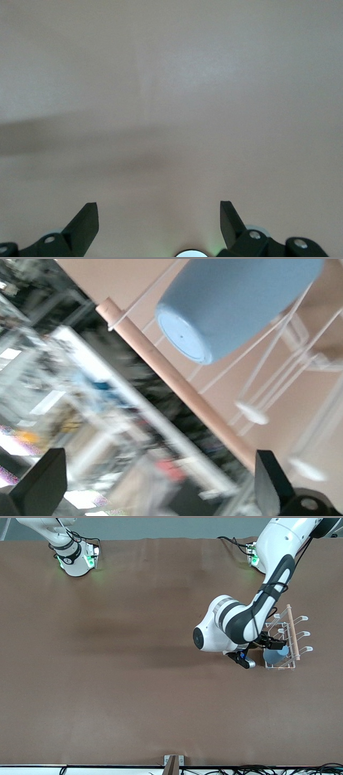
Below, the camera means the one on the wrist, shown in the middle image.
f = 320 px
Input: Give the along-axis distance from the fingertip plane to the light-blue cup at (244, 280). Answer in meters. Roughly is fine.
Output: 0.04
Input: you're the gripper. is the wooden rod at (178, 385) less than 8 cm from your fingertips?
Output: no
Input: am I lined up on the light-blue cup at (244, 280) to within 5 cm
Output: no
